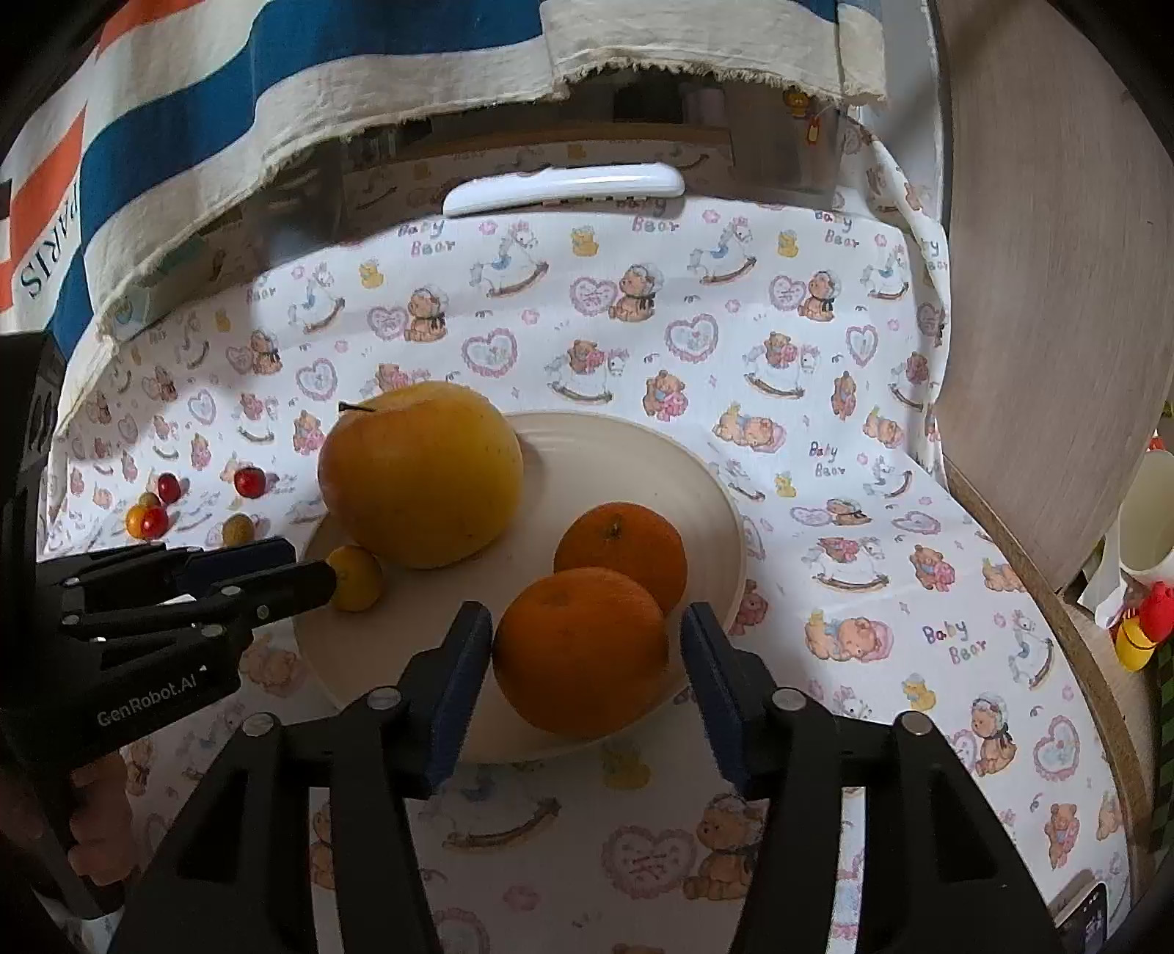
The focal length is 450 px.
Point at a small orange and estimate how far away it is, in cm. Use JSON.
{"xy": [633, 541], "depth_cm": 15.4}
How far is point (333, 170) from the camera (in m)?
0.22
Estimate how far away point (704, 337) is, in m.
0.28
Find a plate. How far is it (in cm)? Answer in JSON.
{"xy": [585, 461], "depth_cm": 24.4}
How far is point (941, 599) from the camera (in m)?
0.17
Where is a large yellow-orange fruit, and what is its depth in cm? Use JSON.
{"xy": [417, 472], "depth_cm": 15.6}
